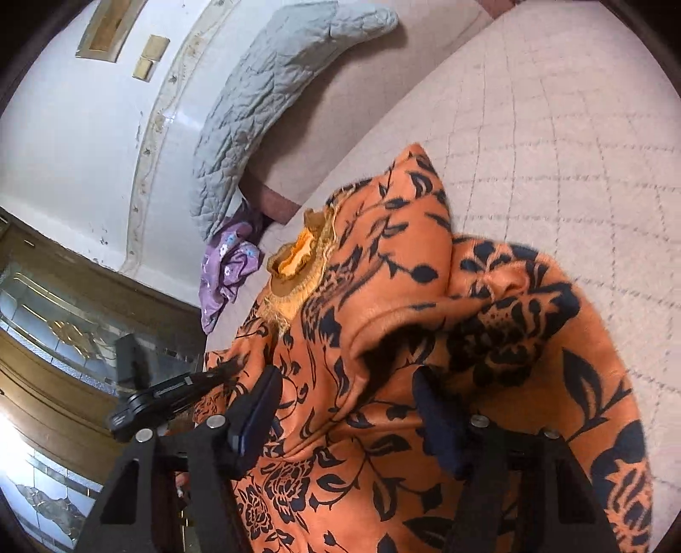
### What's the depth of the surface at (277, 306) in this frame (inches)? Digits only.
14.0

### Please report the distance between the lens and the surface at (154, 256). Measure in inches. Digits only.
40.7

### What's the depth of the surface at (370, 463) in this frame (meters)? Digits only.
0.130

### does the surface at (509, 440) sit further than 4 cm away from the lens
yes

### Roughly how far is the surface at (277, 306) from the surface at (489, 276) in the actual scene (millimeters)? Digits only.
296

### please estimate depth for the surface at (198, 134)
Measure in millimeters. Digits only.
638

